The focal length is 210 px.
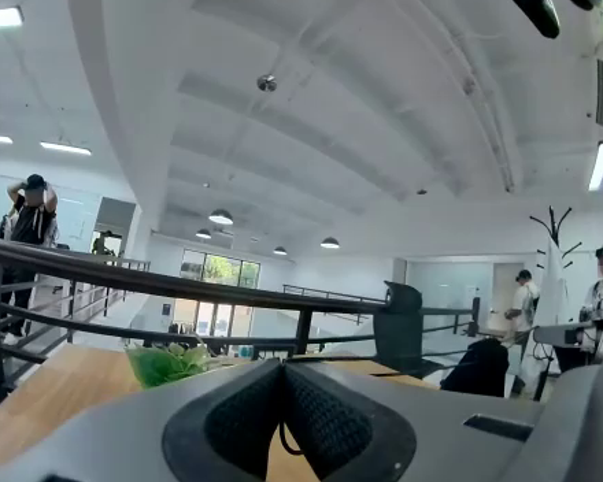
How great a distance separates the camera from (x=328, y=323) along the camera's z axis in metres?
5.250

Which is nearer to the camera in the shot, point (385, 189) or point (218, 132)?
point (218, 132)

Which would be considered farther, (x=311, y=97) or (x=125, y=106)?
(x=311, y=97)

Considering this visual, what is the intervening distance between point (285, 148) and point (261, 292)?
3.658m

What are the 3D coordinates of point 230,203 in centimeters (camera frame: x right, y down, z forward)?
(-205.0, -113.6, 581.7)

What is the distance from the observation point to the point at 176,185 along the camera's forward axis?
4.866m

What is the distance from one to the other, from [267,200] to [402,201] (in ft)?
11.822

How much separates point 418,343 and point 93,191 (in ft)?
18.798

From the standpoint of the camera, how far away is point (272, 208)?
239.48 inches

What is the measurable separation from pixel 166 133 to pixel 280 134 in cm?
199.3

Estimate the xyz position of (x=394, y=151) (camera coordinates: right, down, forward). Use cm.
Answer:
(173.5, -168.0, 363.1)

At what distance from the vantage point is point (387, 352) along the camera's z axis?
2.950 feet

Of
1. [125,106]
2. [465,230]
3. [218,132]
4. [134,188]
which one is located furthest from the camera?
[465,230]

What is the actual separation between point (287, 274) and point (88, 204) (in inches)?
244.16

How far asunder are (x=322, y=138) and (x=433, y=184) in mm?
2657

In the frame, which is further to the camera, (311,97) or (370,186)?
(370,186)

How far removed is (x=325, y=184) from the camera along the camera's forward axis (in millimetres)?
4981

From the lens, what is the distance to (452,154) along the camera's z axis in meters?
3.220

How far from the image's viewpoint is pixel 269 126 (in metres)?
3.307

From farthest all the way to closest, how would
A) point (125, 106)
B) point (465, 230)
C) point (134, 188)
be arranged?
point (465, 230) → point (134, 188) → point (125, 106)

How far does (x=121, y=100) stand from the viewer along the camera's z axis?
3.830 ft

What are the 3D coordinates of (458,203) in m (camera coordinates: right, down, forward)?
(3.575, -0.903, 4.193)

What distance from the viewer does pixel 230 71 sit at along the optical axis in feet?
7.641
